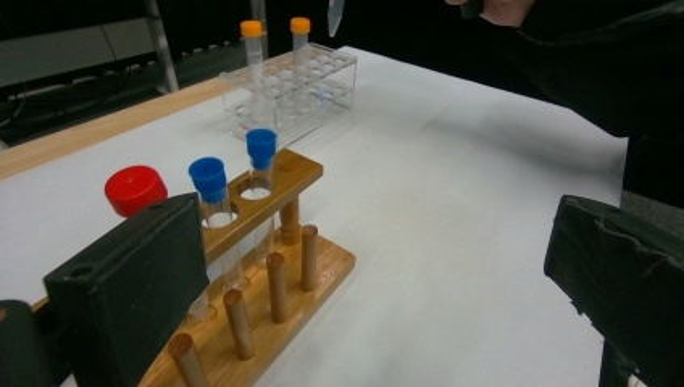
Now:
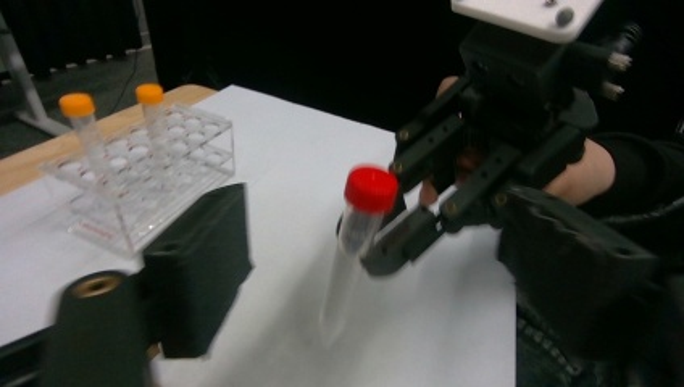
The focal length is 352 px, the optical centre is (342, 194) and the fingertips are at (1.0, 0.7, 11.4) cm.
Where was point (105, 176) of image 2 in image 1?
[266, 84]
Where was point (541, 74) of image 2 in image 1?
out of view
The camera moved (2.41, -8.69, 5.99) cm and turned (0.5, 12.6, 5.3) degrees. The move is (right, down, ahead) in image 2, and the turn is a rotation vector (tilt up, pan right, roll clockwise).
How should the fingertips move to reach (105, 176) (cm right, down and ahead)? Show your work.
In image 1: (266, 84)
Lens distortion: small
Without the rotation = (266, 84) rotated by (-0.5, -12.6, -5.3) degrees = (169, 91)
Disparity in y = 91 - 176 = -85 px
Pixels from centre = 91 - 194 = -103 px
Depth = (focal length × move down - pixels from centre × move ahead) / disparity = (352 × (-8.69) - (-103) × 5.99) / (-85) = (-3058.88 - (-616.97)) / (-85) = -2441.91 / (-85) = 28.7 cm
Right of the camera ≈ -19.5 cm
Down from the camera ≈ -1.5 cm
From the fingertips = (right, down, depth) - fingertips = (-19.5, -1.5, 28.7) - (1.0, 0.7, 11.4) = (-20.5, -2.2, 17.3) cm
Between the fingers? no
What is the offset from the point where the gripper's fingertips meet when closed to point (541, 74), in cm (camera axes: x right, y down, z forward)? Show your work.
In image 1: out of view, so can't triangulate
Depth by eye ≈ 15.5 cm
Right of the camera = (x - centre x) × depth / focal length = (541 - 342) × 15.5 / 352 = 8.8 cm
Down from the camera = (y - centre y) × depth / focal length = (74 - 194) × 15.5 / 352 = -5.3 cm
From the fingertips = (right, down, depth) - fingertips = (8.8, -5.3, 15.5) - (1.0, 0.7, 11.4) = (7.8, -6.0, 4.1) cm
Between the fingers? no
